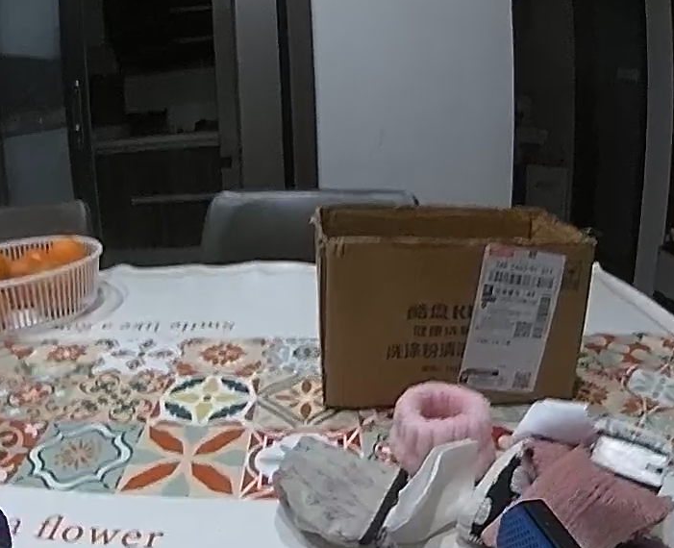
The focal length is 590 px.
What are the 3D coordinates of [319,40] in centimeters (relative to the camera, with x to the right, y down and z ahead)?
(-3.3, -66.2, 158.9)

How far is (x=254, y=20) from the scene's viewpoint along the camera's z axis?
5.613 ft

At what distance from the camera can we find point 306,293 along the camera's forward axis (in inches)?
31.45

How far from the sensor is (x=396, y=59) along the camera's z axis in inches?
63.32

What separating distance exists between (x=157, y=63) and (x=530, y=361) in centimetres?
363.6

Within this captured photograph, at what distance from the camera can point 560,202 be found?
12.122ft

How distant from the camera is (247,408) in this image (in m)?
0.501

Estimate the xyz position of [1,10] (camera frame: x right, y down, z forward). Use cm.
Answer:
(-107.2, -92.1, 160.4)

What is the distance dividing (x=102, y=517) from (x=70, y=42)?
1706 millimetres

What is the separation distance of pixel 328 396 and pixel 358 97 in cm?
129.9

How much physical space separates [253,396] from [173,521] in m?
0.181

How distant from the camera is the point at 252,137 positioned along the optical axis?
1836mm

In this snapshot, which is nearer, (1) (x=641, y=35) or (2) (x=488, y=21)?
(2) (x=488, y=21)

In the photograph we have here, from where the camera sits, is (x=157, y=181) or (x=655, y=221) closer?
(x=655, y=221)

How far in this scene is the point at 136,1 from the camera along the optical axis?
11.127ft

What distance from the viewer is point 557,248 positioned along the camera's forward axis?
0.461 m

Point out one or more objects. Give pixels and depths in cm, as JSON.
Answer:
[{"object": "grey pouch", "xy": [334, 486], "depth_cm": 34.9}]

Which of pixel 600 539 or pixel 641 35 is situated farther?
pixel 641 35
